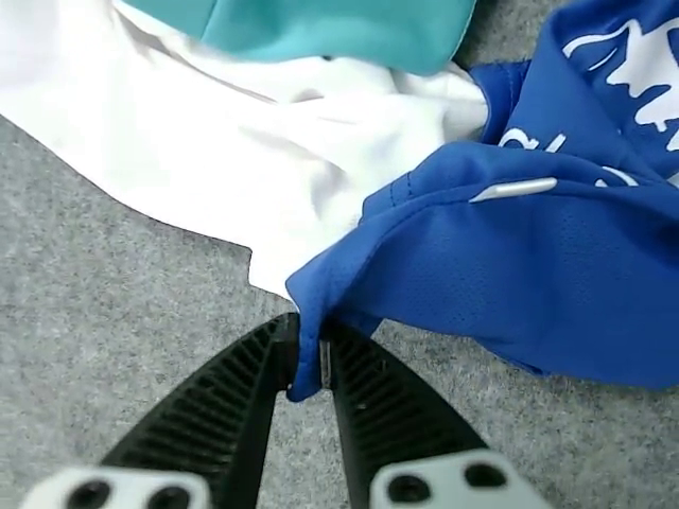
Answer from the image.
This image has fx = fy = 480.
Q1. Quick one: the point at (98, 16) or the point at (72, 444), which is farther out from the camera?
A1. The point at (72, 444).

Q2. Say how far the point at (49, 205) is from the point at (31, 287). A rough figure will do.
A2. 4 cm.

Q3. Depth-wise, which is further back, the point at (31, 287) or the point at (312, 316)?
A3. The point at (31, 287).

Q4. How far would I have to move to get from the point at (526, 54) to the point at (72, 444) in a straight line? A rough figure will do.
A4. 24 cm.

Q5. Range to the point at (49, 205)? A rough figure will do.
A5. 20 cm.

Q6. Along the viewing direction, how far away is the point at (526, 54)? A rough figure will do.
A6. 18 cm.

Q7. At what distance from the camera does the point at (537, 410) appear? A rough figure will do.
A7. 19 cm.

